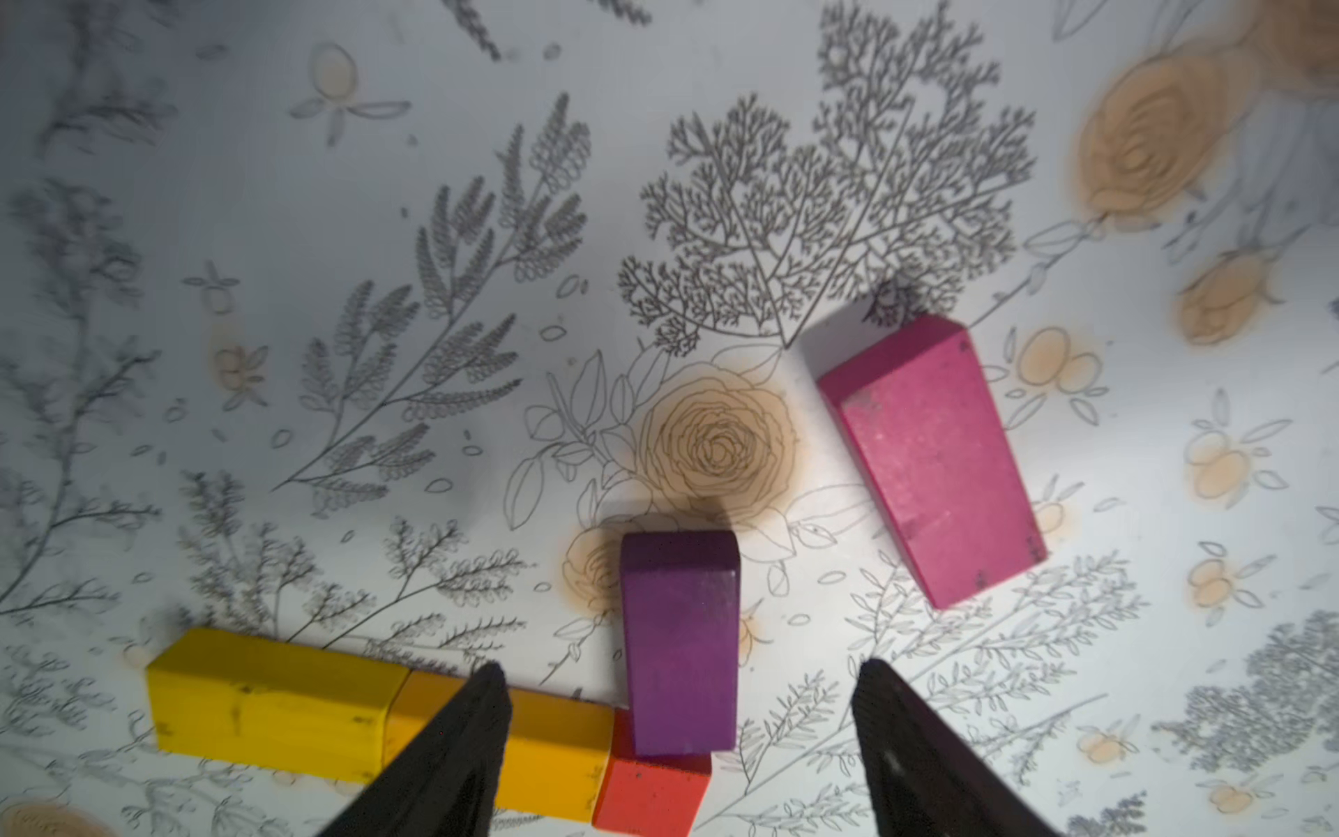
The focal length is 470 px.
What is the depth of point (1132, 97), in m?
0.090
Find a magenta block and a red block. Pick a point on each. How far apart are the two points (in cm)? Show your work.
Magenta block: at (909, 393), depth ≈ 9.4 cm
Red block: at (653, 792), depth ≈ 13.4 cm
Gap across the image ≈ 11.7 cm
Depth gap = 13.4 - 9.4 = 4.0 cm
Total distance = sqrt(gap across the image^2 + depth gap^2) = sqrt(11.7^2 + 4.0^2) = 12.4 cm
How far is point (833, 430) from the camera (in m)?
0.112
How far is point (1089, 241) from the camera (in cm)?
9.9
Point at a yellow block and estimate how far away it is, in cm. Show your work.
Pixel: (248, 699)
Opposite edges: (147, 683), (385, 723)
Apparent size = sqrt((385 - 147)^2 + (723 - 683)^2) = 241 px
Physical size ≈ 5.9 cm
Depth = focal length * physical size / apparent size = 470 * 5.9 / 241 = 11.5 cm
